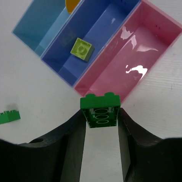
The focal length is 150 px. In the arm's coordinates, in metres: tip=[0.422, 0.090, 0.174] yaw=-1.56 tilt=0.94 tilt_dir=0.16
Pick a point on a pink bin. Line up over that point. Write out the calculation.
Pink bin: at (137, 57)
Going straight down, the gripper lands at: (102, 111)
Offset right in the image ~ 0.035 m
Offset up in the image ~ 0.090 m
Image right, in the arm's axes = (cos(yaw), sin(yaw)) = (cos(-1.56), sin(-1.56)) = (0.011, -1.000)
Image up, in the arm's axes = (-sin(yaw), cos(yaw)) = (1.000, 0.011)
Move = offset right * image right + offset up * image up = 0.035 * (0.011, -1.000) + 0.090 * (1.000, 0.011) = (0.090, -0.034) m
Goal = tip + move = (0.422, 0.090) + (0.090, -0.034) = (0.512, 0.056) m
Length of the move = sqrt(0.090**2 + (-0.034)**2) = 0.096 m
Lined up before moving (within 0.02 m)? 0.096 >= 0.02, so no
